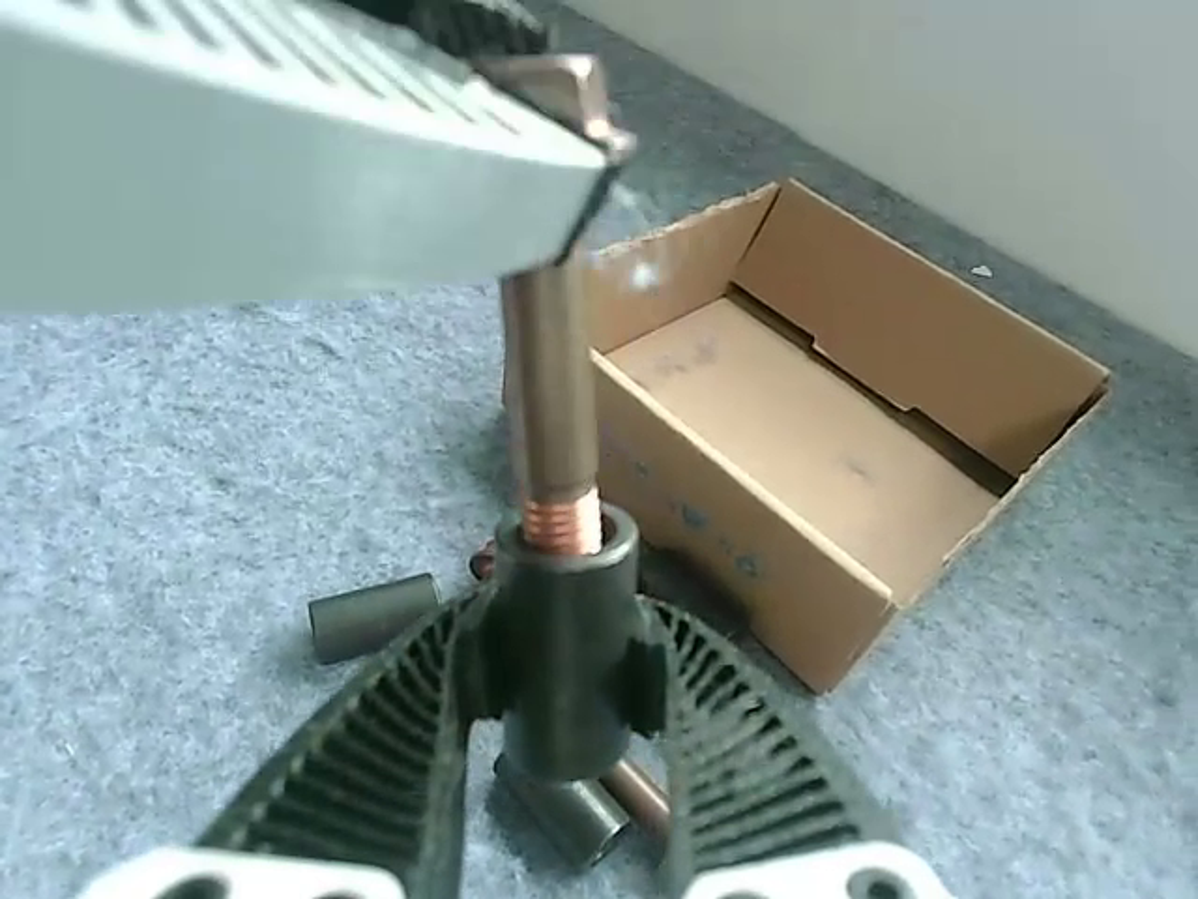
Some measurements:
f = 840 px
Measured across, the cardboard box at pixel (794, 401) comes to 0.162 m.
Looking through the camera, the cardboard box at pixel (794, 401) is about 0.339 m away.
